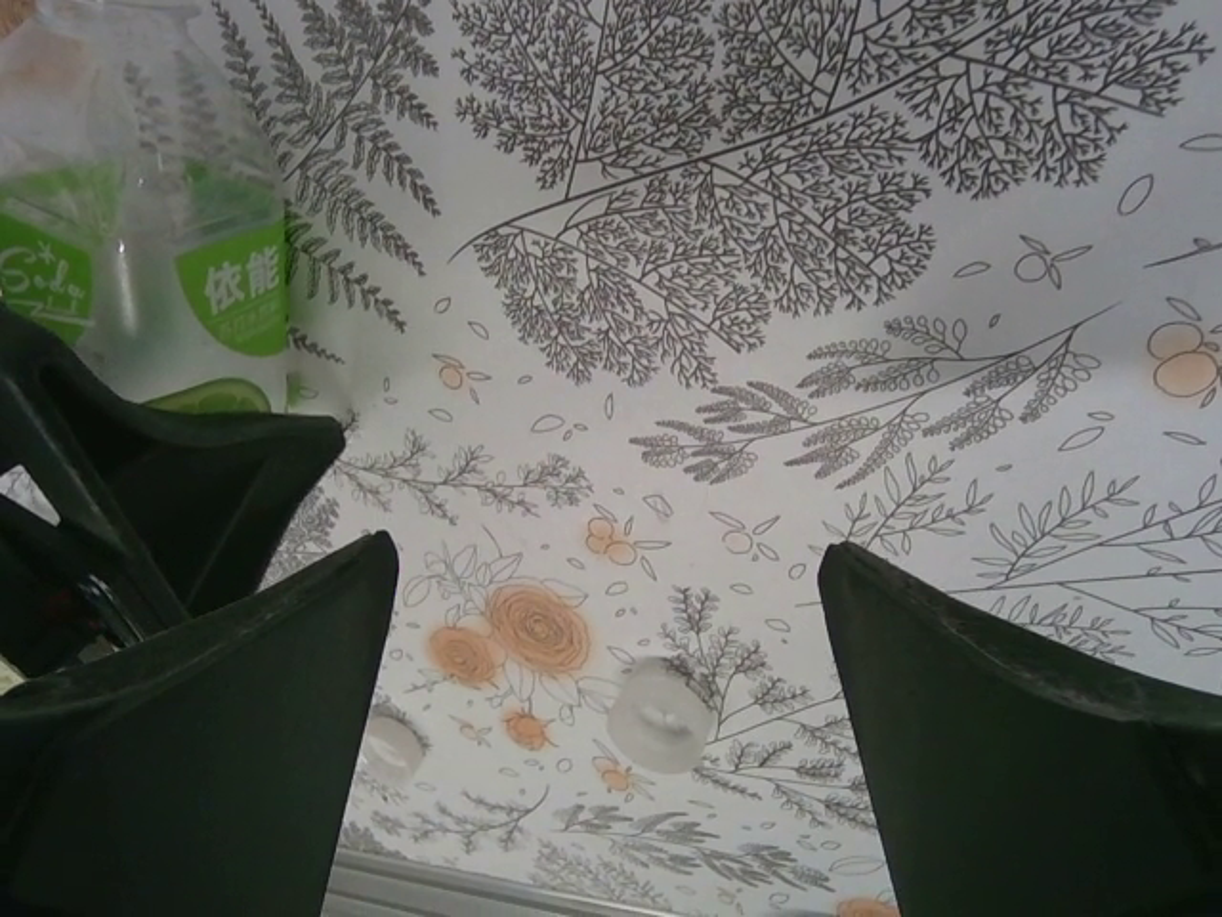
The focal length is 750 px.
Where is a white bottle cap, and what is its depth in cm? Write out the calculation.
Position in the image: (659, 721)
Edge pixels: (623, 686), (697, 760)
Apparent size = √((697 - 623)² + (760 - 686)²) = 105 px
Physical size ≈ 3.7 cm
Distance = focal length · physical size / apparent size = 750 · 3.7 / 105 = 26.4 cm
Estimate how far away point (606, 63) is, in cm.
16.1
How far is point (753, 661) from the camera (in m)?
0.23
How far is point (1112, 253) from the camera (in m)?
0.14
